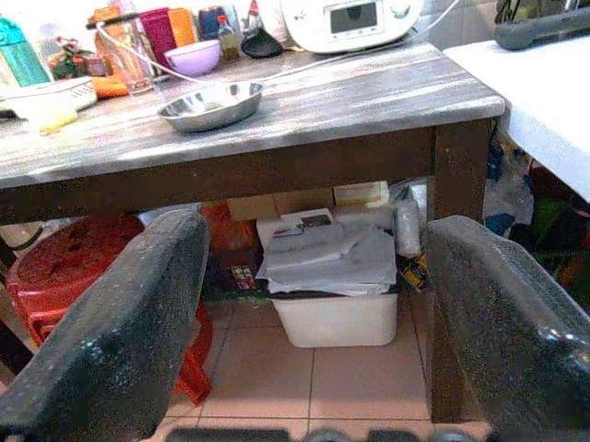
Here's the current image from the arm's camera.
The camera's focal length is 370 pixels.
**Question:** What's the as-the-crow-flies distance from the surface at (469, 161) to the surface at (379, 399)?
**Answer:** I'd say 26.6 inches.

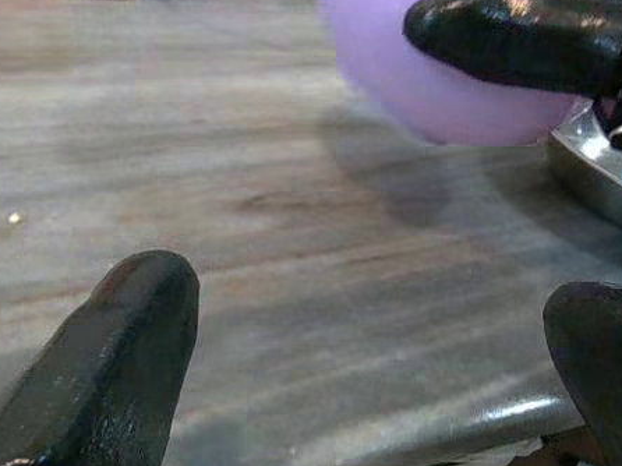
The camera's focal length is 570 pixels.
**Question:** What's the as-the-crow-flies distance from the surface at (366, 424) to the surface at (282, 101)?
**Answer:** I'd say 8.4 inches.

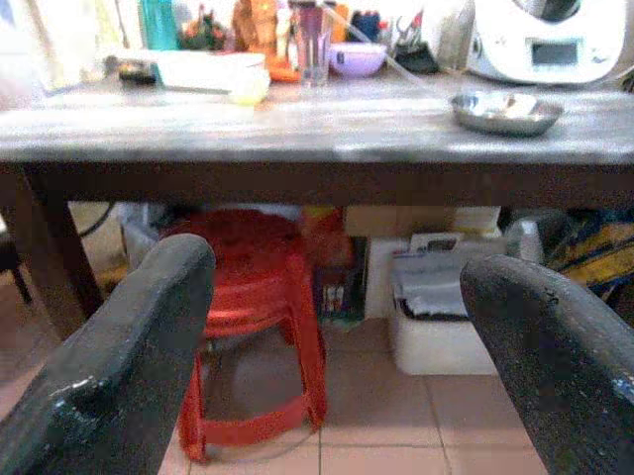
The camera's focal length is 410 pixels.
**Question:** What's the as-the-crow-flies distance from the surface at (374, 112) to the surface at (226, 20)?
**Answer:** I'd say 22.6 inches.

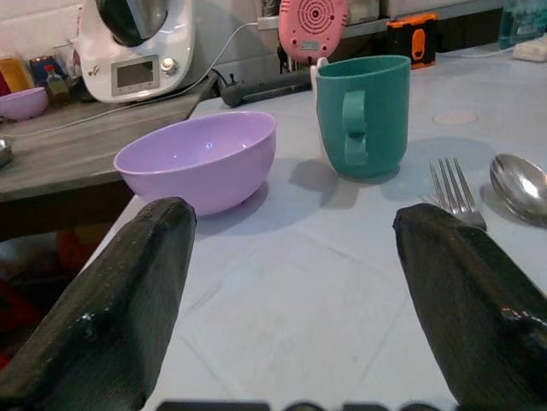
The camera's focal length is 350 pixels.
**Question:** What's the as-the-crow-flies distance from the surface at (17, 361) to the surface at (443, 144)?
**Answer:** I'd say 14.7 inches.

